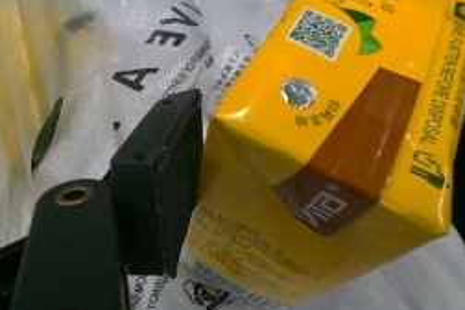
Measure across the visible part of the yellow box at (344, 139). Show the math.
Physical span ~ 3.9 cm
Opposite edges: (237, 81), (450, 198)
Span in pixels = sqrt((450 - 237)**2 + (198 - 81)**2) = 243 px
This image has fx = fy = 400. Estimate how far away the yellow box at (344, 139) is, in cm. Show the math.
Distance from the camera = focal length * physical span / span in pixels = 400 * 3.9 / 243 = 6.4 cm
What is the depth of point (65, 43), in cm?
15.7
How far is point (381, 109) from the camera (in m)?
0.069
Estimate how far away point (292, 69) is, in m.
0.070
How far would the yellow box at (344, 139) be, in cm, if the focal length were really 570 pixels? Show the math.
Distance from the camera = focal length * physical span / span in pixels = 570 * 3.9 / 243 = 9.1 cm
